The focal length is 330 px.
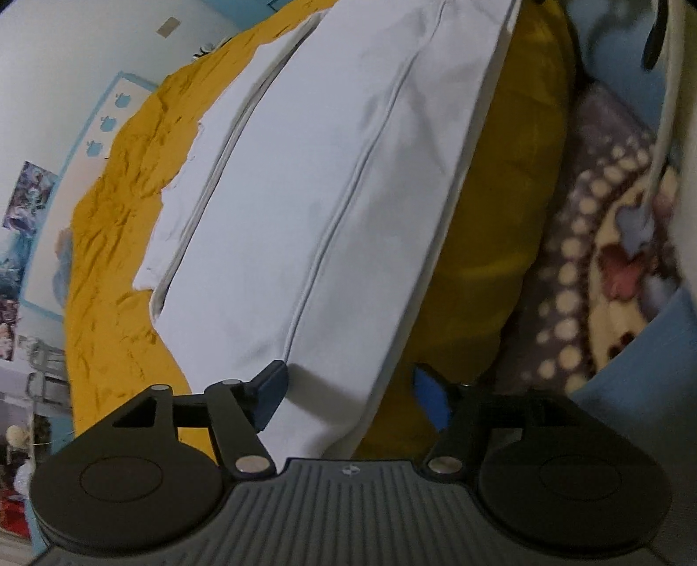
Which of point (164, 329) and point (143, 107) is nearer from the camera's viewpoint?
point (164, 329)

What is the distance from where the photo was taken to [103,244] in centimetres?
109.4

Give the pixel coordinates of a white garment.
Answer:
(313, 183)

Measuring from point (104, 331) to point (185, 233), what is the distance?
1.751 ft

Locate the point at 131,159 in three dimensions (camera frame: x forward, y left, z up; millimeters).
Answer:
(1143, 955, 551)

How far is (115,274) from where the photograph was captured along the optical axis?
0.743m

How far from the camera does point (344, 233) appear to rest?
147 mm

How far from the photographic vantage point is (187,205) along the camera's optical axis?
404 mm

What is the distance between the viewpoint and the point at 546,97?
0.178 m

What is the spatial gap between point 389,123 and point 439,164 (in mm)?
33

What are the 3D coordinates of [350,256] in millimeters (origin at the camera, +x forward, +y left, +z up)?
(145, -1, 12)

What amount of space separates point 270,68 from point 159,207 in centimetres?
35.9

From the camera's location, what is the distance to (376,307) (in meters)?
0.139

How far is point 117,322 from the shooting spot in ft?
1.773

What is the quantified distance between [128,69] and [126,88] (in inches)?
6.29

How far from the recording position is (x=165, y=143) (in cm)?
84.9

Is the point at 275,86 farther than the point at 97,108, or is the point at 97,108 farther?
the point at 97,108

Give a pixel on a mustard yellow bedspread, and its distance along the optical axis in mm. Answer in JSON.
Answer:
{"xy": [114, 226], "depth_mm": 1033}

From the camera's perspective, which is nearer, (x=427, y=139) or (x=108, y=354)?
(x=427, y=139)
